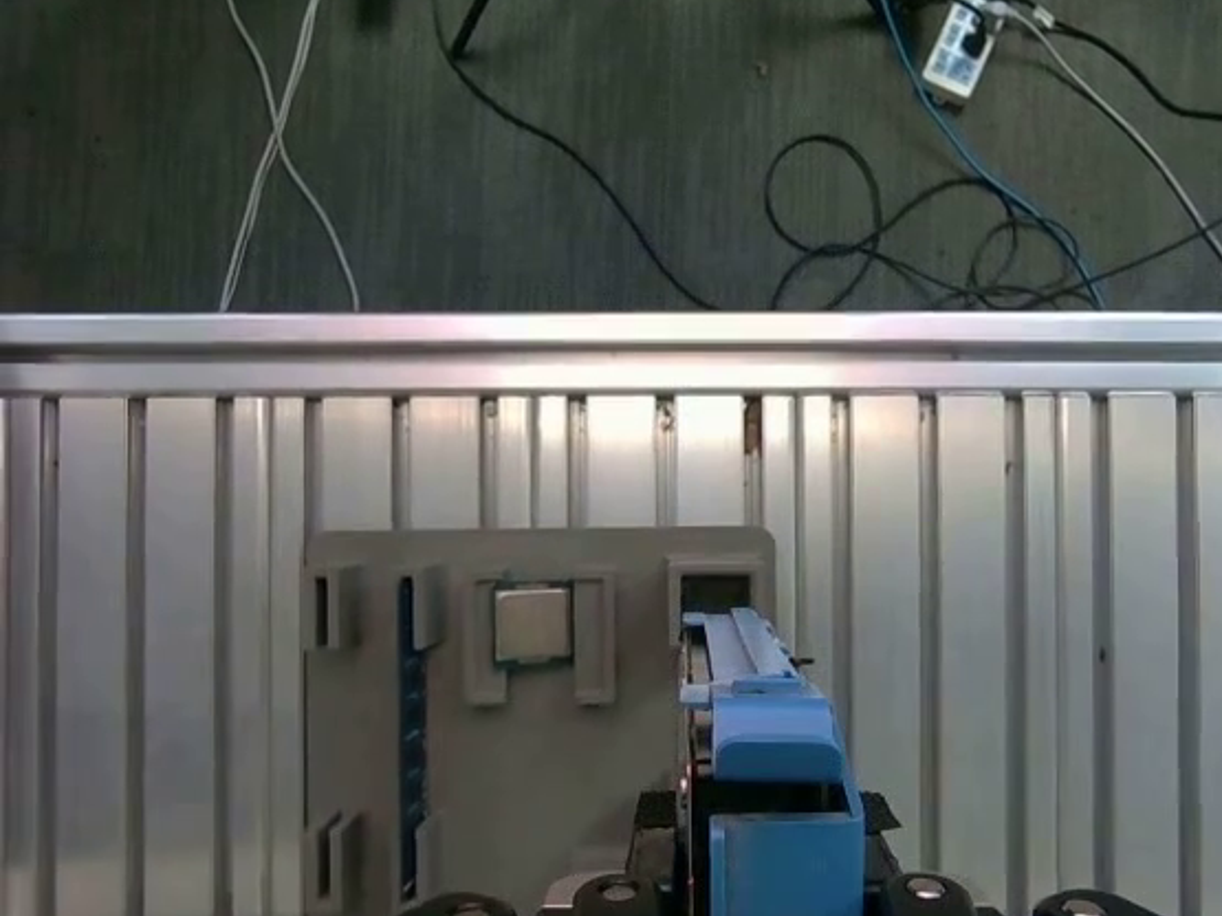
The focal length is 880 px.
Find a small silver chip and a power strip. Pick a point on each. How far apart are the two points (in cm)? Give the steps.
Small silver chip: pixel (529, 622), depth ≈ 37.7 cm
Power strip: pixel (956, 36), depth ≈ 122.5 cm
Gap in the image plane ≈ 82.9 cm
Depth gap = 122.5 − 37.7 = 84.8 cm
Distance = √(gap in the image plane² + depth gap²) = √(82.9² + 84.8²) = 118.6 cm
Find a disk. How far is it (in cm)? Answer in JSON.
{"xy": [778, 807], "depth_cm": 12.5}
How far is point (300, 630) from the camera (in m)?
0.366
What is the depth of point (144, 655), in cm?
39.3
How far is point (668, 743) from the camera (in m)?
0.385
